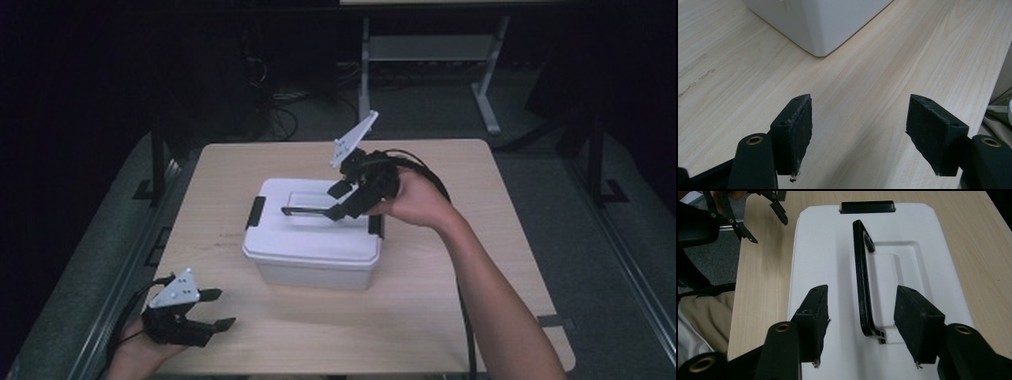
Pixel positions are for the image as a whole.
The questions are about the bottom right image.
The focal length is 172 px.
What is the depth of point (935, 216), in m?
0.214
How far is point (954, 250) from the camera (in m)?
0.367
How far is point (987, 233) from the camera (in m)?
0.386
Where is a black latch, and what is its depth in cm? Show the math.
Pixel: (867, 207)
Opposite edges: (840, 208), (894, 206)
Size in the image = sqrt((894 - 840)^2 + (208 - 206)^2) = 54 px
Physical size: about 6.9 cm
Distance from the camera = focal length * physical size / size in the image = 172 * 6.9 / 54 = 22.0 cm
